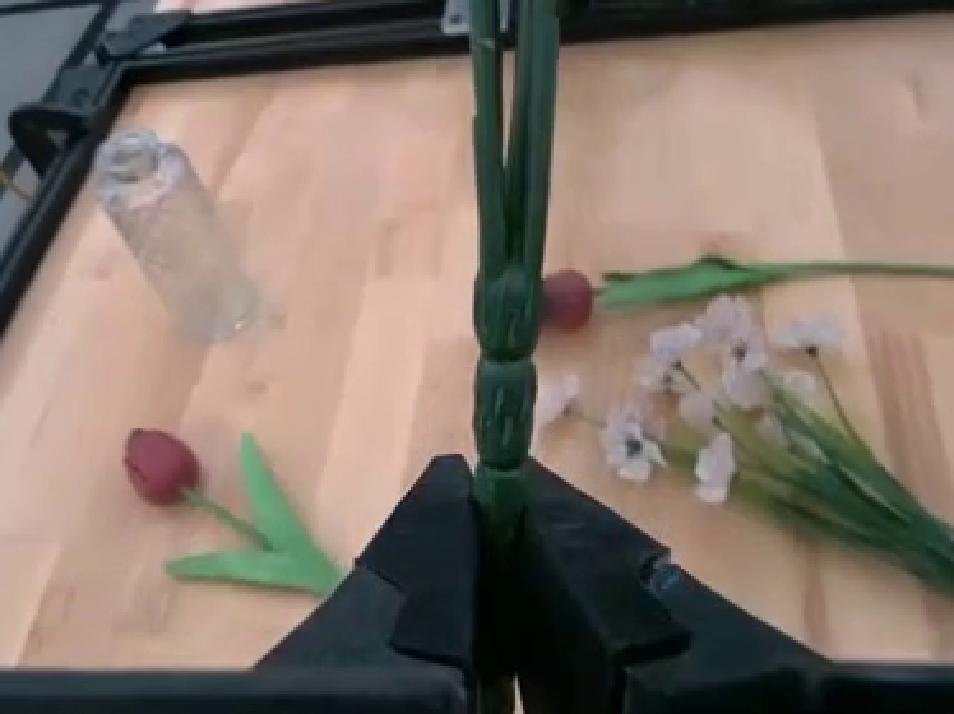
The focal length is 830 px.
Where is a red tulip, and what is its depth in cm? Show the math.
Location: (159, 460)
Opposite edges: (126, 466), (197, 466)
Apparent span = 197 - 126 = 71 px
True span: about 3.8 cm
Depth = focal length * true span / apparent span = 830 * 3.8 / 71 = 44.4 cm
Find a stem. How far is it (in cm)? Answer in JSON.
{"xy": [195, 495], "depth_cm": 45.0}
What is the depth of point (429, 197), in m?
0.562
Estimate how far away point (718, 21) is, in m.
0.605
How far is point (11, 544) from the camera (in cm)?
46.1
